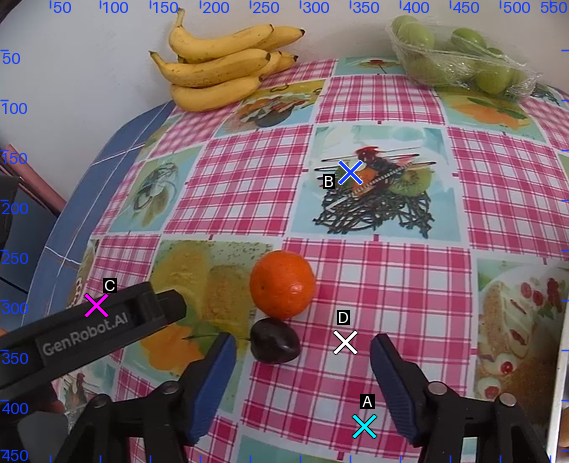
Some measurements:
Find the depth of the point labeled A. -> 9.8 centimetres.
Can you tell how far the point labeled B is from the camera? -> 19.1 centimetres.
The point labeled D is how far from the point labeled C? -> 12.2 centimetres.
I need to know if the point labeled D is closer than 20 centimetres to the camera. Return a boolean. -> True
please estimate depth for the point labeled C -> 7.4 centimetres.
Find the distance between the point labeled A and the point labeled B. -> 17.1 centimetres.
